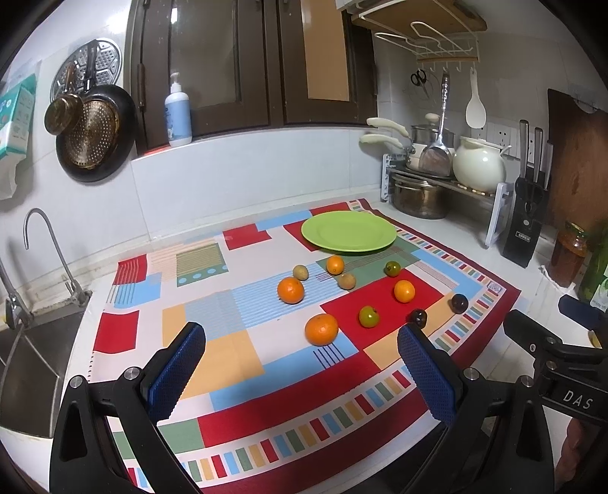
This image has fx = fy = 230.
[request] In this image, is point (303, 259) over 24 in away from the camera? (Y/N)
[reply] N
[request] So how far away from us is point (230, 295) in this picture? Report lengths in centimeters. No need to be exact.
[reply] 37 cm
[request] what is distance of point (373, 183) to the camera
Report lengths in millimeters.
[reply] 733 mm
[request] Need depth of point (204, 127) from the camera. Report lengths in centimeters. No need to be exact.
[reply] 50 cm
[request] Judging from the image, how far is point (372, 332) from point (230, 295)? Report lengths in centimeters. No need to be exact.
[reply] 23 cm
